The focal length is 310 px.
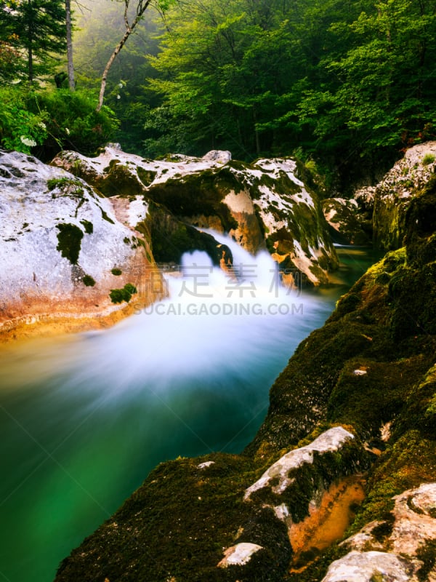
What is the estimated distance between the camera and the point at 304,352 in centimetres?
292

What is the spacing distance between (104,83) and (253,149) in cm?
1309

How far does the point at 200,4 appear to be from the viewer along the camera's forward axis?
63.7 feet

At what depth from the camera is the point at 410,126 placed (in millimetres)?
14469

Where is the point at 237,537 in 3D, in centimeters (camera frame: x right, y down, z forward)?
(8, 93, 117)

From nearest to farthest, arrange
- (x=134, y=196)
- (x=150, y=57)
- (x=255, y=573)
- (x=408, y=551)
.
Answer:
(x=408, y=551), (x=255, y=573), (x=134, y=196), (x=150, y=57)

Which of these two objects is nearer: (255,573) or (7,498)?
(255,573)

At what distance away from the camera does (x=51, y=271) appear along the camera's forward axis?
4746 mm

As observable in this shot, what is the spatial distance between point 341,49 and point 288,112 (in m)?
4.73

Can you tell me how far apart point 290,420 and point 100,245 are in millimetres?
4458

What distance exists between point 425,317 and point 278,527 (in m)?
1.77

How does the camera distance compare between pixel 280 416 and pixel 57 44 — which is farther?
pixel 57 44

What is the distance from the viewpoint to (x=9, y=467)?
288 cm

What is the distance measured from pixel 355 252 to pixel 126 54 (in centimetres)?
2904

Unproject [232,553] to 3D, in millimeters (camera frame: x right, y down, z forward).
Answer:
(50, 918, 1077)

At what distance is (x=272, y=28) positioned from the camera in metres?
19.2

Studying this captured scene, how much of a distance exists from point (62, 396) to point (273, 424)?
284 centimetres

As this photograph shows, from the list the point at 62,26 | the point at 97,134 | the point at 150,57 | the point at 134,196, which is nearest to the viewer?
the point at 134,196

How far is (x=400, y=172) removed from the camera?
12.0 m

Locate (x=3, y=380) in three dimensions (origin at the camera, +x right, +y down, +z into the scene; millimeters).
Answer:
(-2679, 1110, 3844)

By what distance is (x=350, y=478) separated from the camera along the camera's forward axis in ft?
4.75

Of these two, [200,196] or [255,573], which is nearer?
[255,573]

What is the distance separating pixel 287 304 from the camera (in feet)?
24.1
